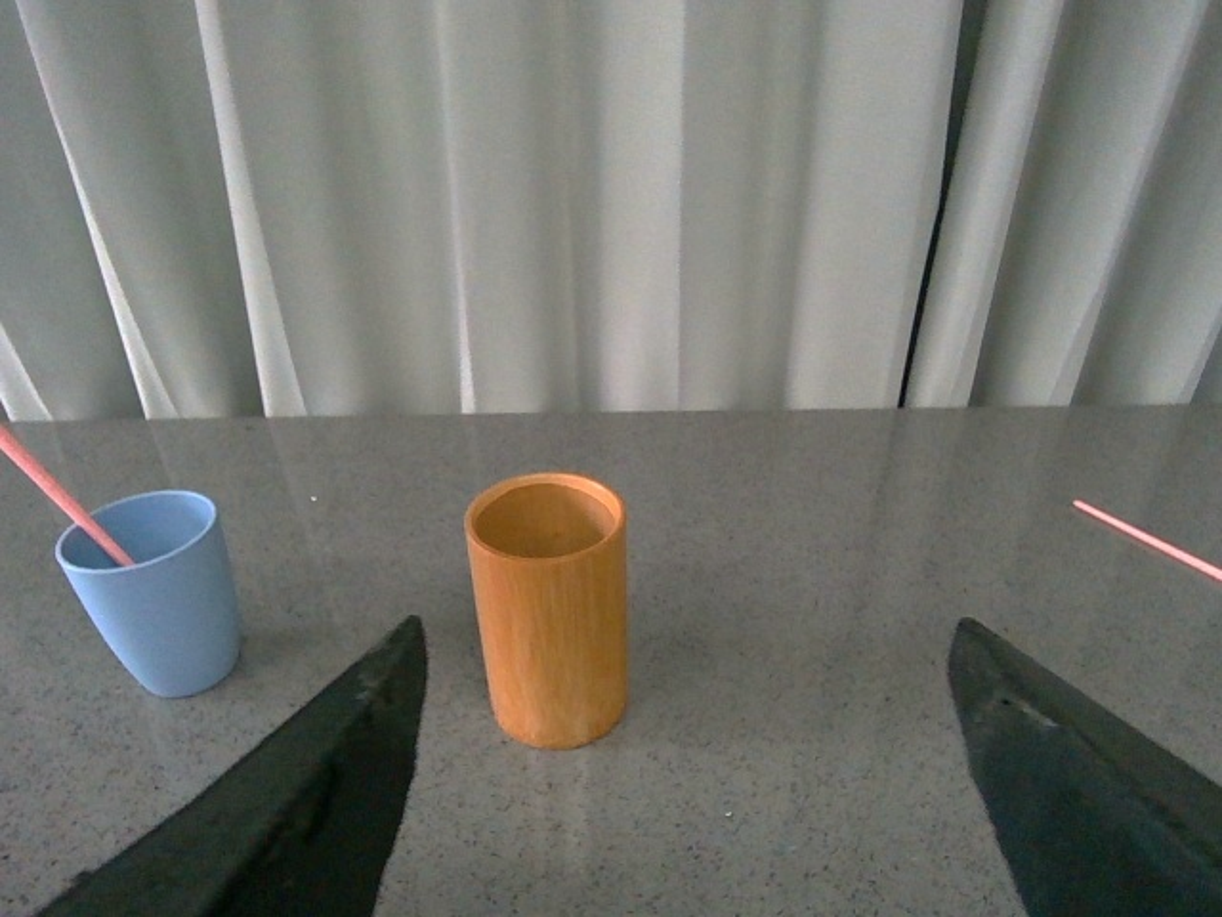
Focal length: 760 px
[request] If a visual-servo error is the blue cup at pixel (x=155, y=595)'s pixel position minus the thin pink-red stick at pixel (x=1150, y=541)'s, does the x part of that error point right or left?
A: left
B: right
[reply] A
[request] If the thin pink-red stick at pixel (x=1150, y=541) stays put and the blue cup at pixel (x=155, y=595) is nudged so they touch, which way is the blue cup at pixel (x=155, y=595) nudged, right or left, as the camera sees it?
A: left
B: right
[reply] B
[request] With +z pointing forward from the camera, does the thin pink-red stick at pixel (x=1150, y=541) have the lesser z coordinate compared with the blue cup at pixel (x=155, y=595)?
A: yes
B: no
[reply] B
